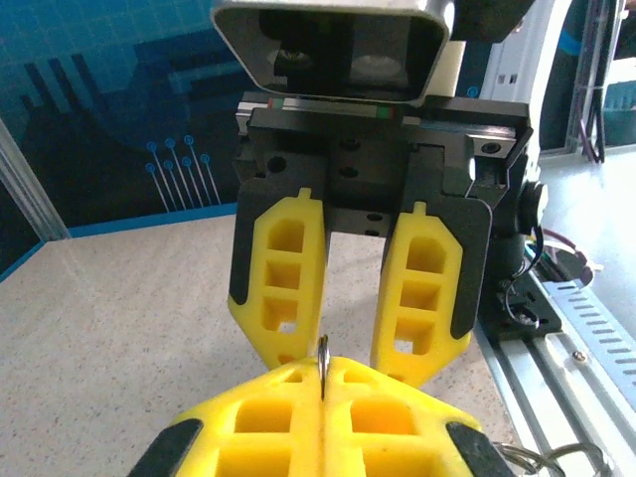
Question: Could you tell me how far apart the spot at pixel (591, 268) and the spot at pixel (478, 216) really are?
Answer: Measured point to point, the spot at pixel (591, 268) and the spot at pixel (478, 216) are 395 mm apart.

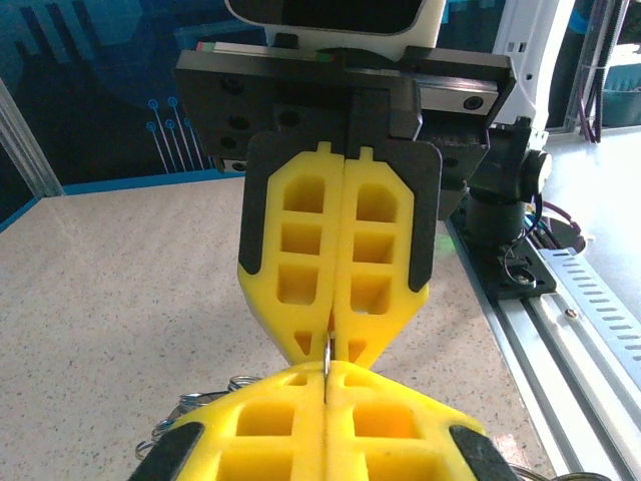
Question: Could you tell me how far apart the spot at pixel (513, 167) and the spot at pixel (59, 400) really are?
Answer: Measured point to point, the spot at pixel (513, 167) and the spot at pixel (59, 400) are 475 mm apart.

